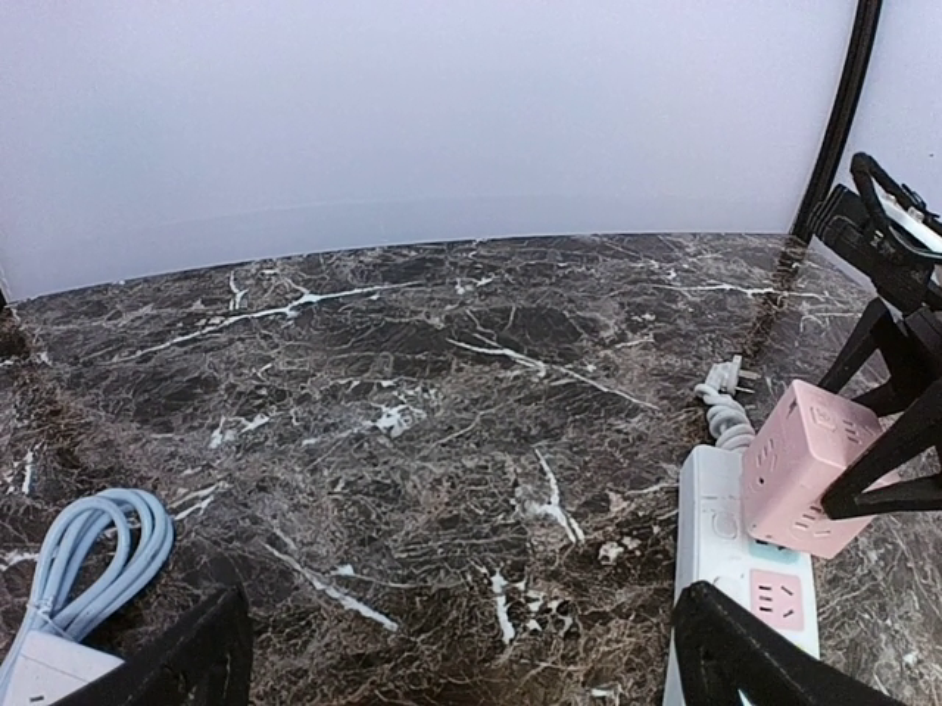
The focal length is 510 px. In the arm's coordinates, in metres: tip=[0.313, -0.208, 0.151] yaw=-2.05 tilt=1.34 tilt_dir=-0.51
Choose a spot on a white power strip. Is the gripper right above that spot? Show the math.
White power strip: at (770, 580)
Going straight down, the gripper lands: below the image
Offset right in the image ≈ 0.170 m
Offset up in the image ≈ 0.056 m
Image right, in the arm's axes = (cos(yaw), sin(yaw)) = (cos(-2.05), sin(-2.05)) = (-0.461, -0.887)
Image up, in the arm's axes = (-sin(yaw), cos(yaw)) = (0.887, -0.461)
Move = offset right × image right + offset up × image up = 0.170 × (-0.461, -0.887) + 0.056 × (0.887, -0.461) = (-0.029, -0.177) m
New position = tip + move = (0.313, -0.208) + (-0.029, -0.177) = (0.284, -0.385) m
Length of the move = √((-0.029)² + (-0.177)²) = 0.179 m
Lined up (within 0.02 m)? 0.179 ≥ 0.02, so no
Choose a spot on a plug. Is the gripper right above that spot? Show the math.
Plug: at (724, 375)
Going straight down, the gripper lands: below the image
Offset right in the image ≈ 0.216 m
Offset up in the image ≈ 0.234 m
Image right, in the arm's axes = (cos(yaw), sin(yaw)) = (cos(-2.05), sin(-2.05)) = (-0.461, -0.887)
Image up, in the arm's axes = (-sin(yaw), cos(yaw)) = (0.887, -0.461)
Move = offset right × image right + offset up × image up = 0.216 × (-0.461, -0.887) + 0.234 × (0.887, -0.461) = (0.108, -0.299) m
New position = tip + move = (0.313, -0.208) + (0.108, -0.299) = (0.421, -0.507) m
Length of the move = √(0.108² + (-0.299)²) = 0.318 m
Lined up (within 0.02 m)? 0.318 ≥ 0.02, so no
